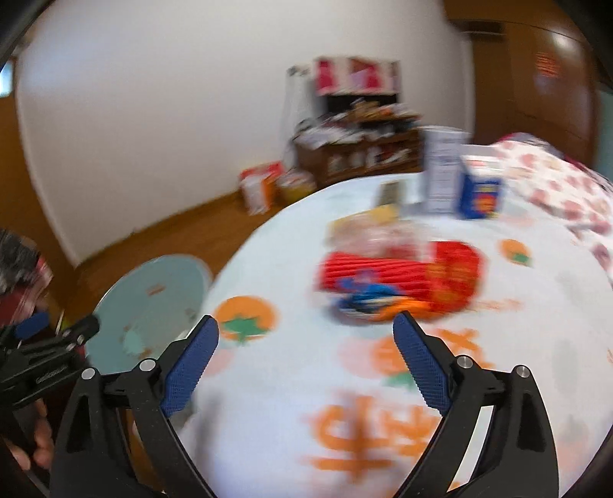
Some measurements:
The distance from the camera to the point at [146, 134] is 54 in.
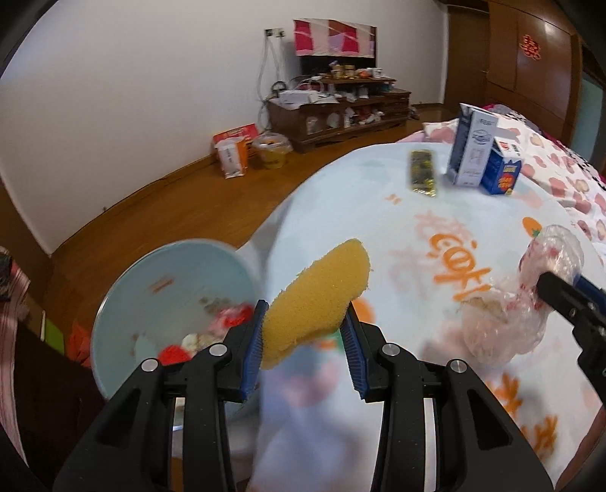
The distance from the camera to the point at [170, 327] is 12 in.
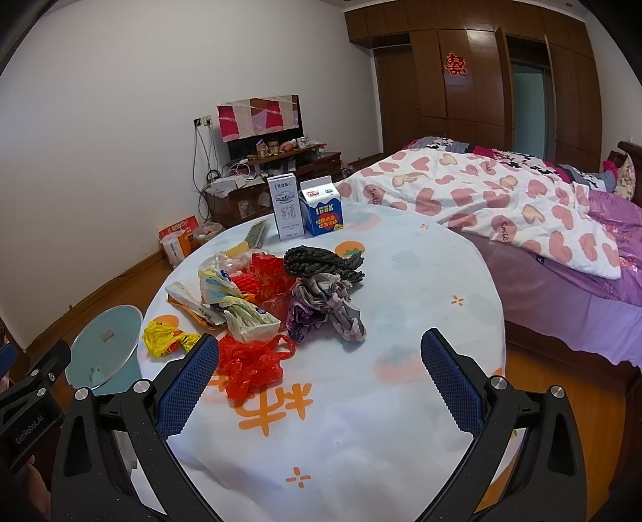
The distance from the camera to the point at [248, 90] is 78 in.
